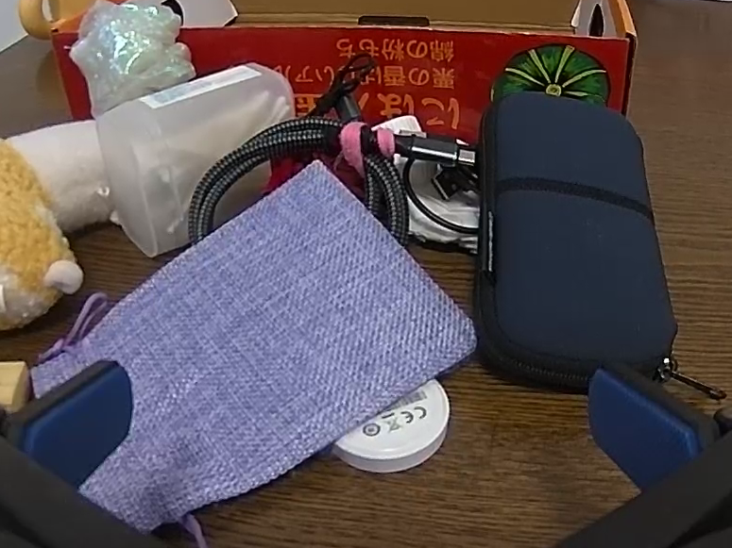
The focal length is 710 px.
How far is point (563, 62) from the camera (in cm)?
32.3
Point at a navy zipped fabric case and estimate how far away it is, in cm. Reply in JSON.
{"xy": [570, 244], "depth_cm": 23.7}
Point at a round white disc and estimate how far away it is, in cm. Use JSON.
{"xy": [395, 433], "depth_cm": 20.6}
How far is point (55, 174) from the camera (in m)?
0.30
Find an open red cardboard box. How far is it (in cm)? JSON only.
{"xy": [551, 65], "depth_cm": 32.5}
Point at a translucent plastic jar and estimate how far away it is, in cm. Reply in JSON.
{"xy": [192, 155], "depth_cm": 29.1}
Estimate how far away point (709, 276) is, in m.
0.27
